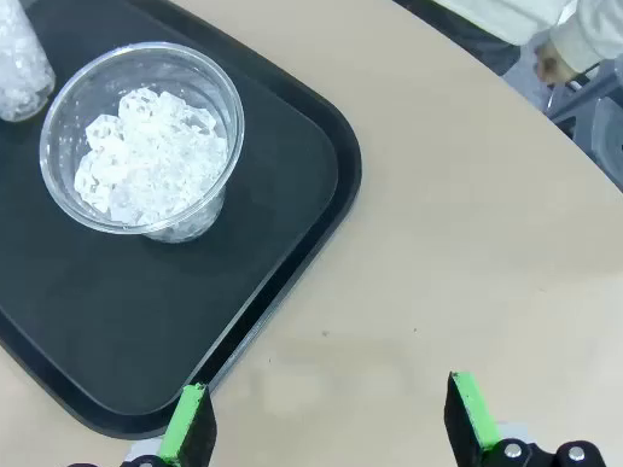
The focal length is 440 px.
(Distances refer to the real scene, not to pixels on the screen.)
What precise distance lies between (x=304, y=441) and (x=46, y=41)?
365mm

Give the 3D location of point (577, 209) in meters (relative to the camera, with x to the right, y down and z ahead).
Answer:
(0.224, -0.023, 0.317)

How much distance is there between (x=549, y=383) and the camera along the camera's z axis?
0.921 feet

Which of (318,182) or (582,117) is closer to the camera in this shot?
(318,182)

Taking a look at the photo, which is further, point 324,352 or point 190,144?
point 324,352

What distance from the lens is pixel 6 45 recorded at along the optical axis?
0.648ft

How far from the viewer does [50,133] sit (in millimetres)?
164

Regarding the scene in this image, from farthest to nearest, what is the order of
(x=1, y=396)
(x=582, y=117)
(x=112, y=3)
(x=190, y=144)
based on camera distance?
(x=582, y=117), (x=112, y=3), (x=1, y=396), (x=190, y=144)

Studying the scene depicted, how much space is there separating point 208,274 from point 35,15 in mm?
284

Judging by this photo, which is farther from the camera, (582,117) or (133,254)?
(582,117)

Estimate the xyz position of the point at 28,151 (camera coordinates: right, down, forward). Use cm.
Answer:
(-20.7, -6.3, 26.7)

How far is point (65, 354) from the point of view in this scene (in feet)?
0.79

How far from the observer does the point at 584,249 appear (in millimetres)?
310

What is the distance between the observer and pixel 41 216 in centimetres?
25.9

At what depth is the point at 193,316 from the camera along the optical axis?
0.26 metres

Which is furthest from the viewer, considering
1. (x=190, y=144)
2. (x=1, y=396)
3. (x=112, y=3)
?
(x=112, y=3)

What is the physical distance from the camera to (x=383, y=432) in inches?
10.19

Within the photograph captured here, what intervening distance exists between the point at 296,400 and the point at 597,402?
249mm

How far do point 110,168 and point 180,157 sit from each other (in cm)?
3.3

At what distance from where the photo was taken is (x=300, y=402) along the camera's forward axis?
257 millimetres

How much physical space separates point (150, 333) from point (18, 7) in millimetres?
226

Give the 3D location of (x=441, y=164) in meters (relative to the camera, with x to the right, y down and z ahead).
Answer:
(0.096, -0.051, 0.306)

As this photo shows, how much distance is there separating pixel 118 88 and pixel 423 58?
242 millimetres
